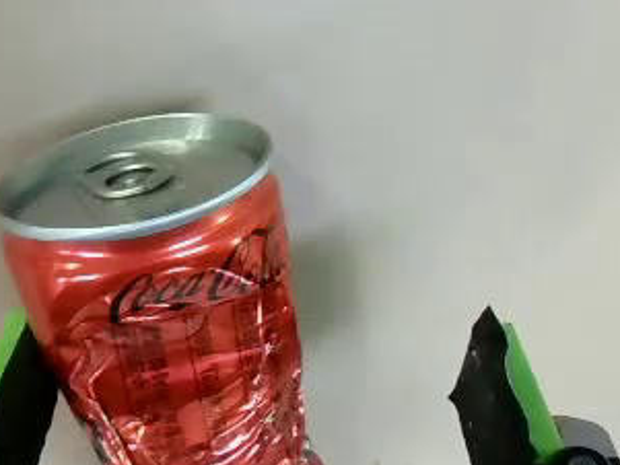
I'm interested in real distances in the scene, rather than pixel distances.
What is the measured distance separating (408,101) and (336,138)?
0.062 feet

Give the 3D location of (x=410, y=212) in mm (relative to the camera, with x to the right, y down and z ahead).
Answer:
(24, -4, 171)

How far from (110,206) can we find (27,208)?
0.047 ft

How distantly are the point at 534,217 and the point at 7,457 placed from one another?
0.451 ft

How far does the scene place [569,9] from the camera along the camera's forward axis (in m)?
0.171

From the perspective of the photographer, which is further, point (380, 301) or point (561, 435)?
point (380, 301)

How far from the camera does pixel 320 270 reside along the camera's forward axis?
168 millimetres

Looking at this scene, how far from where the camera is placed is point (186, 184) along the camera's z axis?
0.377ft

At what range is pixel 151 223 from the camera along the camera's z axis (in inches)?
4.13

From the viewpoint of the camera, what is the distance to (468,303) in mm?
187

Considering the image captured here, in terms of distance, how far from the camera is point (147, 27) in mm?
136

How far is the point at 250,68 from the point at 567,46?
82mm

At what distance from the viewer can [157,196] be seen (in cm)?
11.2

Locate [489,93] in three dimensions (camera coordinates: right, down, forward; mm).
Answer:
(43, -32, 169)

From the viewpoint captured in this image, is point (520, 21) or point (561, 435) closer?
point (561, 435)

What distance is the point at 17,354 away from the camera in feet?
0.394

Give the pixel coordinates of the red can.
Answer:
(171,346)
